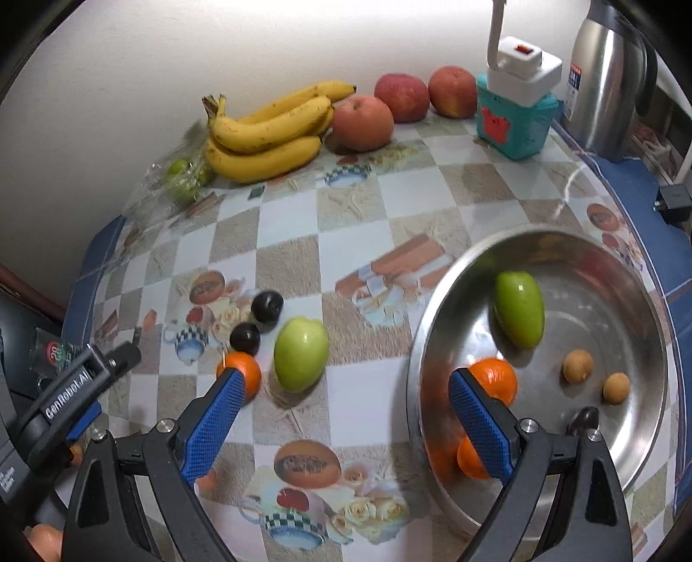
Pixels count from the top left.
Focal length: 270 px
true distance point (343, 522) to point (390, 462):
2.4 inches
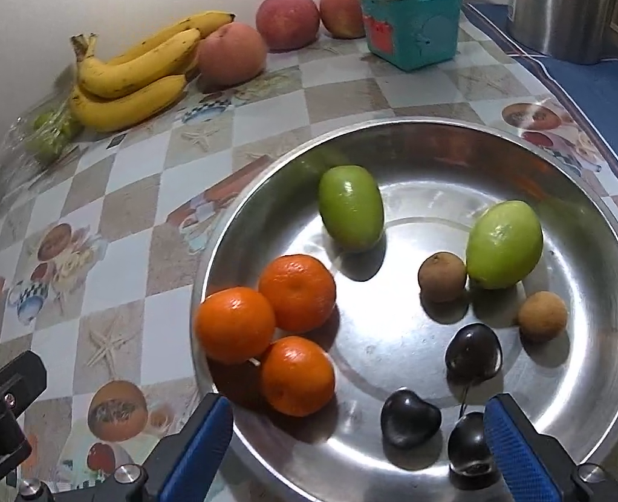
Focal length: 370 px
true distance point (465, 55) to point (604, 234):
10.0 inches
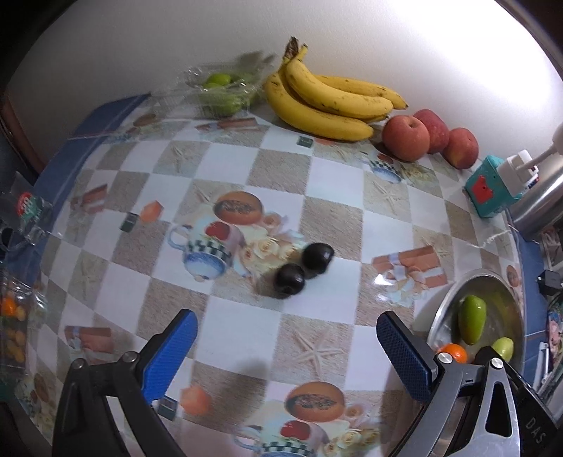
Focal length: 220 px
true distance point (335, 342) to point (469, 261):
8.4 inches
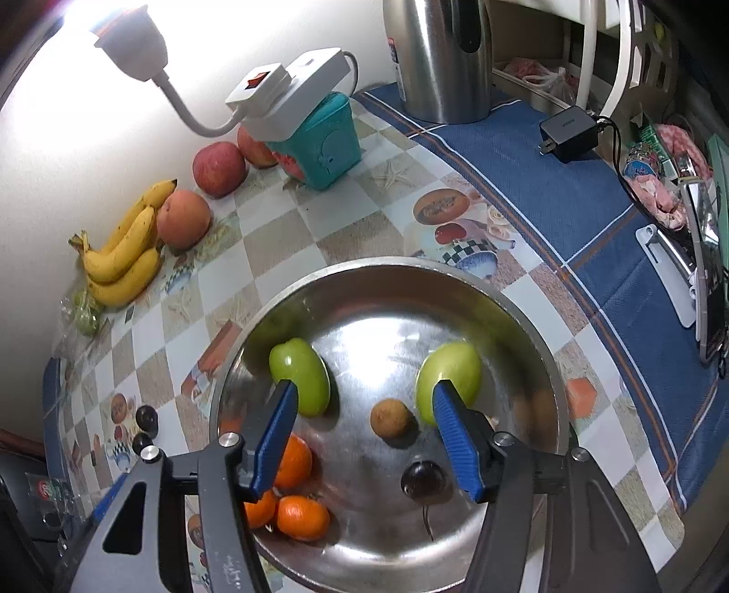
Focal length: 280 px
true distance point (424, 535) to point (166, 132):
20.8 inches
